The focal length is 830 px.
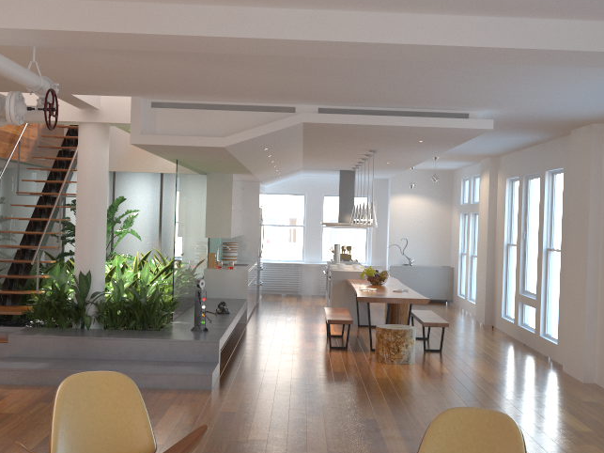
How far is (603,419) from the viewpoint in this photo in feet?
22.9

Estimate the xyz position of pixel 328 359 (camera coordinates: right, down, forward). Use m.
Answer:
(0.31, 1.54, 9.65)

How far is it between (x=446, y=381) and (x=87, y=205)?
4.21 m

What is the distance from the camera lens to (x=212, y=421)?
658 centimetres

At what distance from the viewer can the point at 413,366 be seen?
30.7 ft

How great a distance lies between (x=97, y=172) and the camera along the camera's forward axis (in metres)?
9.00

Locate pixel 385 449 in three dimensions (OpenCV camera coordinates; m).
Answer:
(0.59, 1.58, 5.90)

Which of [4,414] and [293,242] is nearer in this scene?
[4,414]

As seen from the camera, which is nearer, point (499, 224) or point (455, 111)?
point (455, 111)

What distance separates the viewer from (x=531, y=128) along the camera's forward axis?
9185 millimetres

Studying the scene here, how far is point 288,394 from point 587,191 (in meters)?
3.79

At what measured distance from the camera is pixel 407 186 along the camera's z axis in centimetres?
1723

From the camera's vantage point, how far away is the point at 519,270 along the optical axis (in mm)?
11739

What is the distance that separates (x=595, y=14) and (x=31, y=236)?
7879mm

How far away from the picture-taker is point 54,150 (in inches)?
504

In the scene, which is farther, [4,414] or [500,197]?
[500,197]

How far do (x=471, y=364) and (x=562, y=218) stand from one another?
207 cm

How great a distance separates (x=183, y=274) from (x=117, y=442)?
614 cm

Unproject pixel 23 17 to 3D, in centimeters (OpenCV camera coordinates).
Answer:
(-155, -117, 469)

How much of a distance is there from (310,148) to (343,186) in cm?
439

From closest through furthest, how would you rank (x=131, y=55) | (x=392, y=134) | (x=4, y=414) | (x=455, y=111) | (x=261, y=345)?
(x=131, y=55) < (x=4, y=414) < (x=455, y=111) < (x=392, y=134) < (x=261, y=345)

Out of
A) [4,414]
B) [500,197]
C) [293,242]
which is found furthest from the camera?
[293,242]

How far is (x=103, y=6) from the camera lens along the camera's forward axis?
15.4ft
